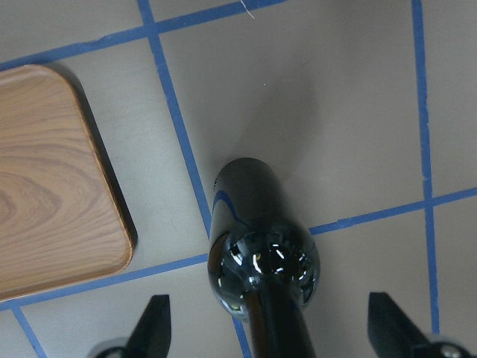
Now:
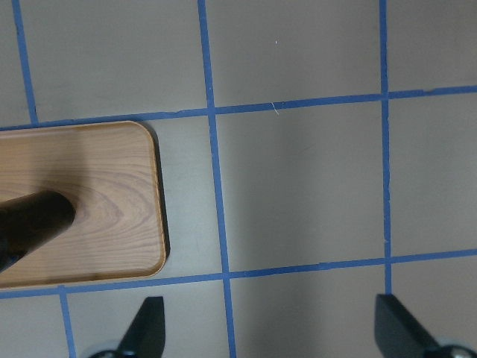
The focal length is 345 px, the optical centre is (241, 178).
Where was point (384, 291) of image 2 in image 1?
[425, 242]
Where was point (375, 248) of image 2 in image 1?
[410, 190]
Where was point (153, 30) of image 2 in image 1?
out of view
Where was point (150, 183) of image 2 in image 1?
[88, 152]
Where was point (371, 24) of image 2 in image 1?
out of view
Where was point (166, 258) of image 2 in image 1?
[134, 246]
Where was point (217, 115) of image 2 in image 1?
[161, 35]
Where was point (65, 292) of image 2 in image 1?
[17, 306]
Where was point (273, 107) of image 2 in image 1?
[244, 8]
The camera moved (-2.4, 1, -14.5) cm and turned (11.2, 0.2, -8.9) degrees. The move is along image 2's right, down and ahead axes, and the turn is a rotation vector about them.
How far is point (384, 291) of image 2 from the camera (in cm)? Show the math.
Same point in image 1: (425, 242)
Lens distortion: small
With the camera's turn undone = (425, 242) rotated by (-11.2, -0.2, 8.9) degrees = (417, 345)
Disparity in y = 345 - 291 = 54 px
Pixels from centre = 345 - 178 = 167 px
Depth = (focal length * move down - pixels from centre * move ahead) / disparity = (345 * 1 - 167 * (-14.5)) / 54 = (345 - (-2421.5)) / 54 = 2766.5 / 54 = 51.2 cm
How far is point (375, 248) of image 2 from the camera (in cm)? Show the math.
Same point in image 1: (410, 190)
Lens distortion: small
With the camera's turn undone = (410, 190) rotated by (-11.2, -0.2, 8.9) degrees = (405, 286)
Disparity in y = 286 - 248 = 38 px
Pixels from centre = 286 - 178 = 108 px
Depth = (focal length * move down - pixels from centre * move ahead) / disparity = (345 * 1 - 108 * (-14.5)) / 38 = (345 - (-1566)) / 38 = 1911 / 38 = 50.3 cm
